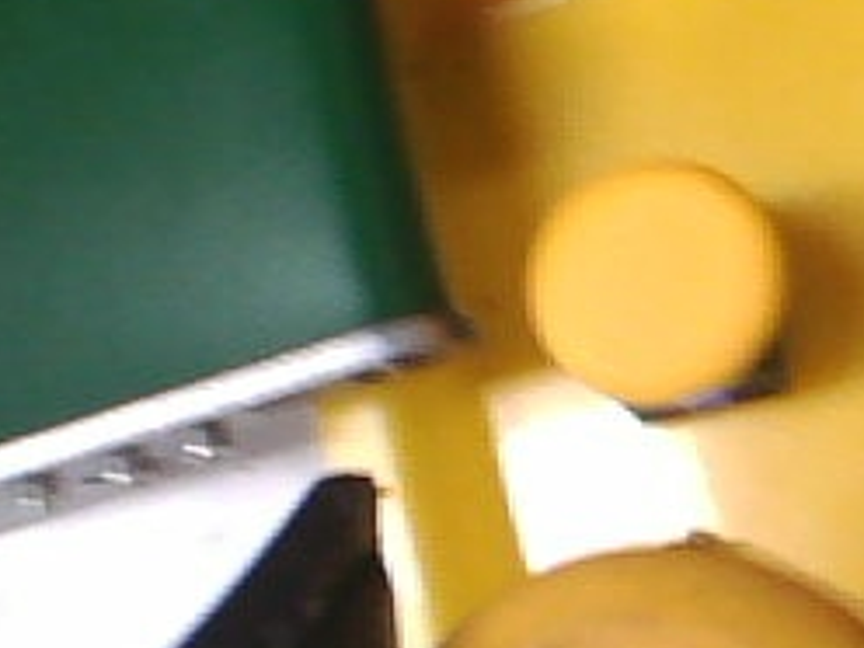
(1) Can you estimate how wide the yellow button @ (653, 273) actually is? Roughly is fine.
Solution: 0.04 m.
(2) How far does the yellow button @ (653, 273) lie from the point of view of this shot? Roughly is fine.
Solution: 0.26 m.
